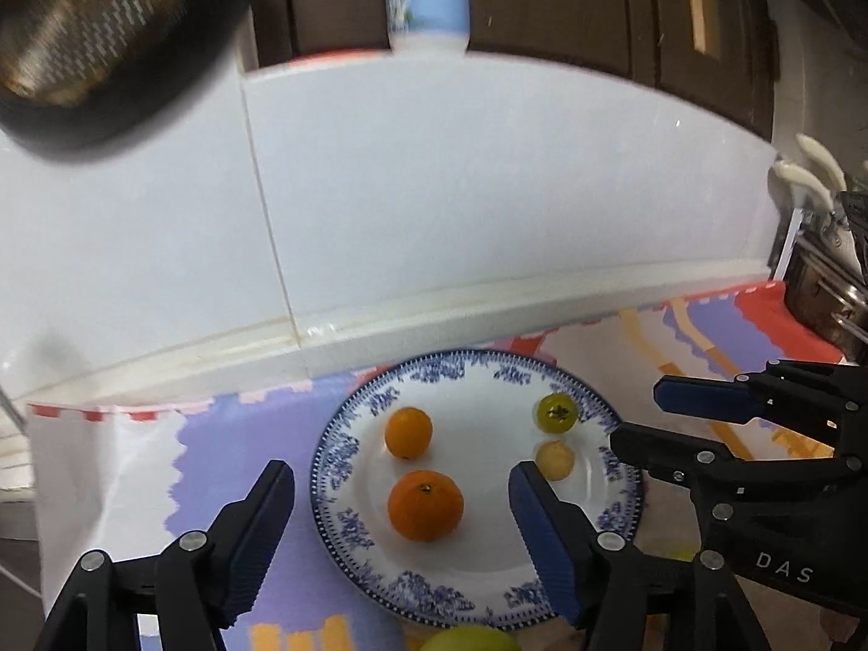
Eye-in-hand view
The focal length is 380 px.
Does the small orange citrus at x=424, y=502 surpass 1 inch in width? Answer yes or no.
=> yes
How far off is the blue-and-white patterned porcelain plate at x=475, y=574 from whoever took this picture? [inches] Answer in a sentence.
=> From the viewpoint of this photo, the blue-and-white patterned porcelain plate at x=475, y=574 is 7.2 inches away.
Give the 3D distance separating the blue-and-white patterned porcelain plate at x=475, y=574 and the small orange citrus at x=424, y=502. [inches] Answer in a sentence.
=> The distance of the blue-and-white patterned porcelain plate at x=475, y=574 from the small orange citrus at x=424, y=502 is about 2.0 inches.
